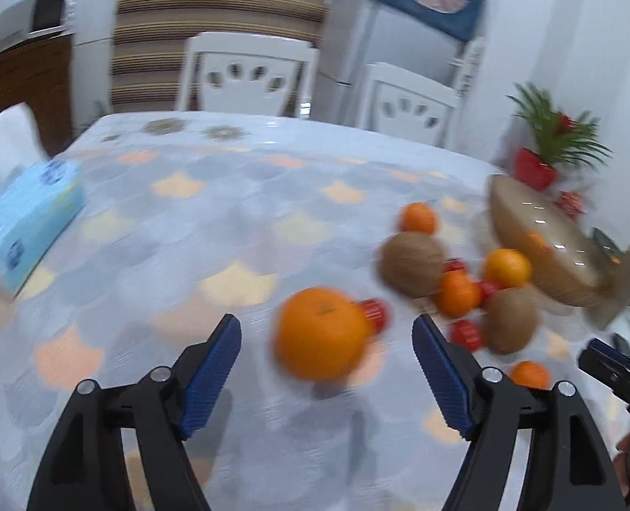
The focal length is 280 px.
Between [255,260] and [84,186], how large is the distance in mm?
228

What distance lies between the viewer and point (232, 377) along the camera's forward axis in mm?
154

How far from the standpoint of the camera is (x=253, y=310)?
19.3 cm

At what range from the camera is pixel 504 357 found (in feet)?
0.67

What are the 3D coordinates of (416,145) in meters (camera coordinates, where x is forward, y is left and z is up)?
(0.621, -0.247, 0.266)

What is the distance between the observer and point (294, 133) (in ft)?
1.60

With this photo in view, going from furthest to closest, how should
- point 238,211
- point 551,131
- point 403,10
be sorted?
1. point 403,10
2. point 551,131
3. point 238,211

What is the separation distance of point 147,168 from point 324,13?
1.63 meters

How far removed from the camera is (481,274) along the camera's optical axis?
288 mm

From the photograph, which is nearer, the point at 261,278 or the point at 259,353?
the point at 259,353

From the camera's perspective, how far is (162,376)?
69mm

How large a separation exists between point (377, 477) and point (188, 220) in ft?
0.82

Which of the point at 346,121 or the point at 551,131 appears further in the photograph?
the point at 346,121

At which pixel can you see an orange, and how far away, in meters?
[322,332], 0.139 meters

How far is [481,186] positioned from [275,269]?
53.7 cm

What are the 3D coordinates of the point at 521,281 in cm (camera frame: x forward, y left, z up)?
(23.5, -21.3, -2.9)

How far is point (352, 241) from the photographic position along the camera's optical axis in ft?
0.90

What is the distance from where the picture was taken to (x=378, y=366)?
0.18 meters
